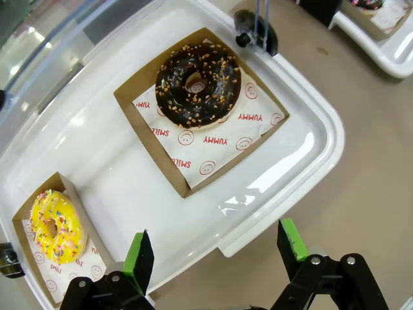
The nut-topped chocolate donut located at (198,84) and the yellow sprinkled donut located at (57,226) are 0.240 metres apart.
From where the picture was taken, the open cardboard box located at (143,77) is about 0.247 metres away.
The open cardboard box located at (143,77) lies at a distance from the surface at (223,243) of about 0.197 metres.
The distance from the camera to the nut-topped chocolate donut located at (198,84) is 0.241 metres.
